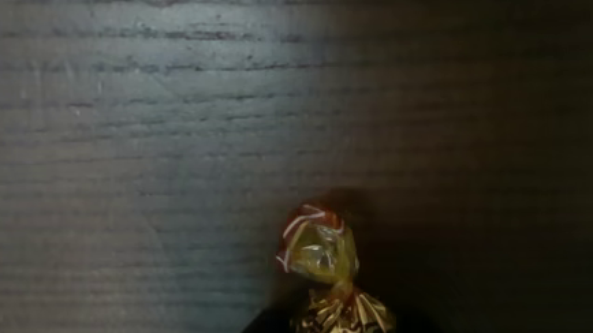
In camera coordinates, the gold-wrapped candy near [335, 320] has a depth of 3.1 inches.
The bench near [120, 128] sits 3.4 inches from the camera.
From the look of it, point [350, 78] is 3.0 inches from the camera.
Relative to the camera, point [398, 227] sits at a depth of 3.3 inches.
The depth of point [461, 314] is 3.5 inches.
The camera is separated from point [88, 189] by 3.6 inches.
The gold-wrapped candy near [335, 320] and the bench near [120, 128] are 2.0 inches apart.
The distance from the camera to point [373, 161] comes out to 3.2 inches.
